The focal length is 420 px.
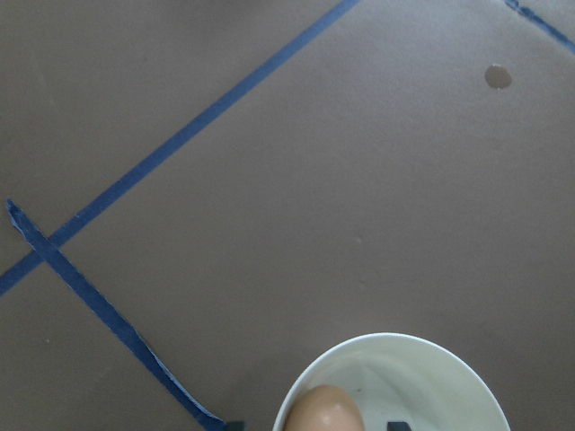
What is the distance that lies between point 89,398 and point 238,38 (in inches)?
10.28

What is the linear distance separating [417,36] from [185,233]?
0.787 ft

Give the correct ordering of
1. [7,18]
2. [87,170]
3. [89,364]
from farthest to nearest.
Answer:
[7,18] > [87,170] > [89,364]

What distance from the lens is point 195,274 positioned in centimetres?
25.8

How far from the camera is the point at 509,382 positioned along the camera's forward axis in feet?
0.85

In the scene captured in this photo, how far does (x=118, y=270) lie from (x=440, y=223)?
212 millimetres

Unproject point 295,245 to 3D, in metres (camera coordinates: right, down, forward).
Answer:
(0.005, 0.018, 0.270)

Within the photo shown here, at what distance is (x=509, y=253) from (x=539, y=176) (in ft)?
0.22

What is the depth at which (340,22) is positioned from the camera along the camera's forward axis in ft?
1.09

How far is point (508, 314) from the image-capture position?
0.889 ft

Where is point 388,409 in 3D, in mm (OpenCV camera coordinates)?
(59, 112, 244)

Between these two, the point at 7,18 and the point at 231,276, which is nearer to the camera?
the point at 231,276

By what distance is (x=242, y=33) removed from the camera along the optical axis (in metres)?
0.32

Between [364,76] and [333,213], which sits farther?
[364,76]

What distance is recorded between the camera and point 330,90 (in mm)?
310

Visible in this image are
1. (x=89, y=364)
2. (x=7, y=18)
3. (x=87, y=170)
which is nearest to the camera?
(x=89, y=364)

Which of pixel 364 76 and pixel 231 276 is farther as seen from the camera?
pixel 364 76

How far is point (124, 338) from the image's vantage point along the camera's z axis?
241mm

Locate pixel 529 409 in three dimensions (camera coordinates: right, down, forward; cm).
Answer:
(14.8, 11.7, 25.4)

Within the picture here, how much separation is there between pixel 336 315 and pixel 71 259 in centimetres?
16.4

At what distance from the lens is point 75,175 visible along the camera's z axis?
0.880 feet

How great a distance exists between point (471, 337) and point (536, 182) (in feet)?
0.42

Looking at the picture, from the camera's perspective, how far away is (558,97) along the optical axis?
1.090 ft
